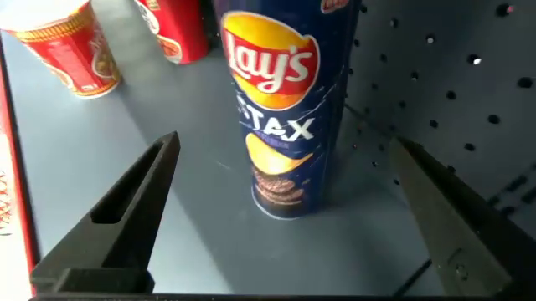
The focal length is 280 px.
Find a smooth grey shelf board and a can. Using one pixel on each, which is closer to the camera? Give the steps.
Smooth grey shelf board: pixel (348, 251), depth ≈ 24.0 cm
Can: pixel (172, 16), depth ≈ 32.5 cm
Depths: 24.0 < 32.5
Answer: smooth grey shelf board
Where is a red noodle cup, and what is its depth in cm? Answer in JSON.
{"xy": [56, 28], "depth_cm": 28.0}
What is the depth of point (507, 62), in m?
0.140
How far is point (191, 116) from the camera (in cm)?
35.7
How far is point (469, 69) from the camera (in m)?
0.155
